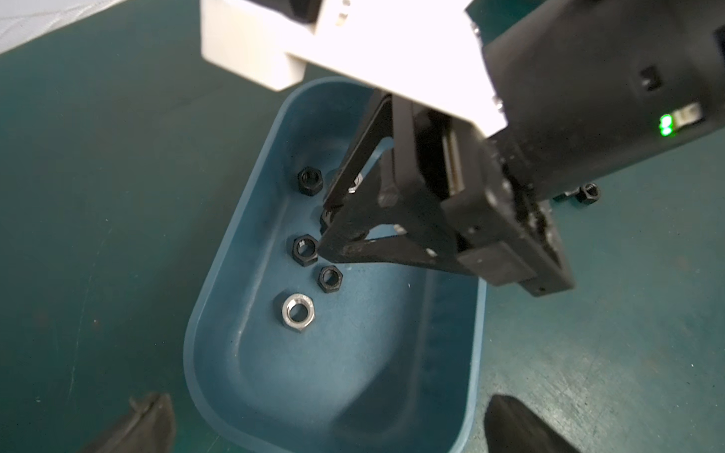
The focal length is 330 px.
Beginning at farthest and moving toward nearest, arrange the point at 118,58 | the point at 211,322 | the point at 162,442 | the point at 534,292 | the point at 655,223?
the point at 655,223 > the point at 118,58 > the point at 211,322 > the point at 534,292 > the point at 162,442

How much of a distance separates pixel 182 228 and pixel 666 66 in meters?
0.281

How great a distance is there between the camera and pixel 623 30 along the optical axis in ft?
0.308

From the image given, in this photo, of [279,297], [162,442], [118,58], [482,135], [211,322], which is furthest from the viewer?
[118,58]

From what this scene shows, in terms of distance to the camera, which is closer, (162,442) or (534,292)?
(162,442)

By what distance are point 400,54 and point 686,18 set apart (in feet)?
0.224

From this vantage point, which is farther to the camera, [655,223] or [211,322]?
[655,223]

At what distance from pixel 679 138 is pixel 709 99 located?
1.1 centimetres

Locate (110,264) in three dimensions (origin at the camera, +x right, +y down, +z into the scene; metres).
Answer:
(-0.194, 0.027, 0.237)

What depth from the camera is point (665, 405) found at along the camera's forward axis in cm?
27.7

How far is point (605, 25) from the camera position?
0.315 ft

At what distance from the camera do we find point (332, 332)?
0.813ft

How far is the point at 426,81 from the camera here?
0.088m

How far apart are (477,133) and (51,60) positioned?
0.409 metres

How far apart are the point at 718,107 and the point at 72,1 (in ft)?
1.579

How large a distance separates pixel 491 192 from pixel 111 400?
0.846 feet

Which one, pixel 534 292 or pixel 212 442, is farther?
pixel 212 442

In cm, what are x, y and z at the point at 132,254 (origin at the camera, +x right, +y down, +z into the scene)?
(-18.0, 2.0, 24.3)

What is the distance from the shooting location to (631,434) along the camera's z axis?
0.864 feet

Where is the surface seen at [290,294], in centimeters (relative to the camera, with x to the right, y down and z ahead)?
(-5.7, 4.9, 25.3)

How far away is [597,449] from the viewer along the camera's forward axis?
10.04 inches

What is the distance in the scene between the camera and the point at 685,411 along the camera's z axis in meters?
0.278

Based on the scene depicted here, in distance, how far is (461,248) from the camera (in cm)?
11.9
